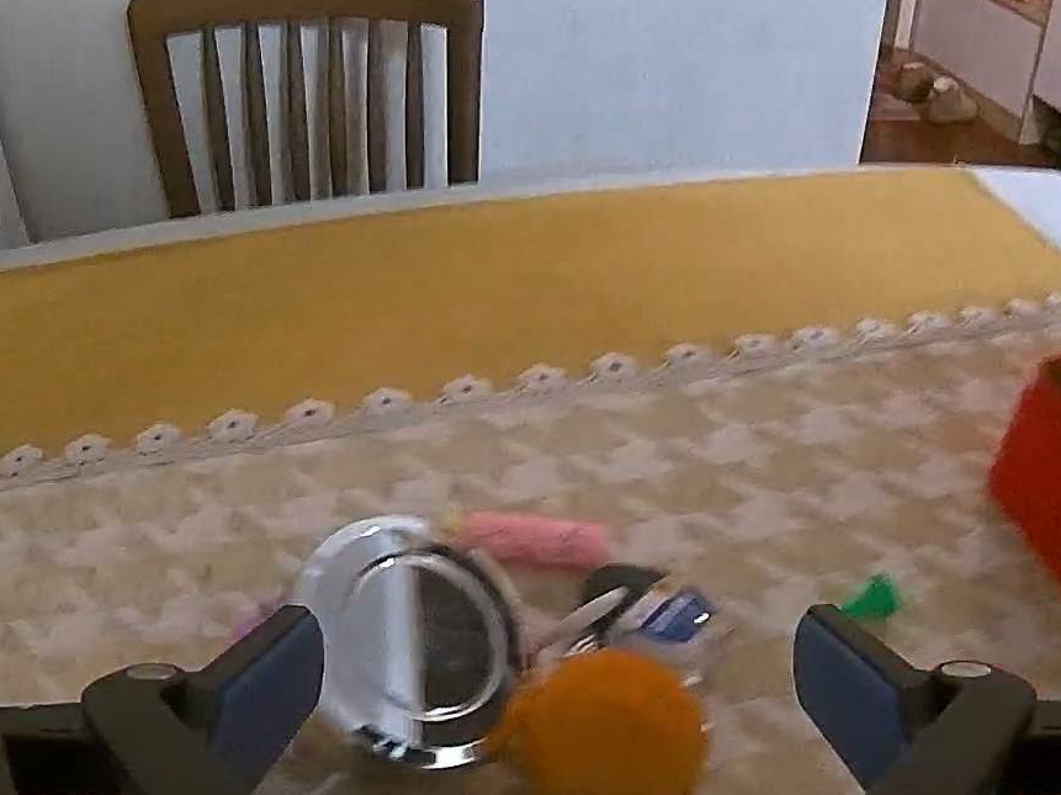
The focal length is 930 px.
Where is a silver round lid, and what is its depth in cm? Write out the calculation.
Position in the image: (422, 637)
Edges: (384, 517), (443, 767)
Size in pixels = √((443 − 384)² + (767 − 517)²) = 257 px
Actual size ≈ 7.3 cm
Distance from the camera = focal length × actual size / size in pixels = 930 × 7.3 / 257 = 26.4 cm
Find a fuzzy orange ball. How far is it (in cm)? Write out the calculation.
Position in the image: (606, 743)
Edges: (535, 793), (687, 689)
Size in pixels = √((687 − 535)² + (793 − 689)²) = 184 px
Actual size ≈ 5.2 cm
Distance from the camera = focal length × actual size / size in pixels = 930 × 5.2 / 184 = 26.3 cm
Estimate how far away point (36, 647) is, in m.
0.297
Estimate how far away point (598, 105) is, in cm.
126.8
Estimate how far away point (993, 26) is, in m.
2.501
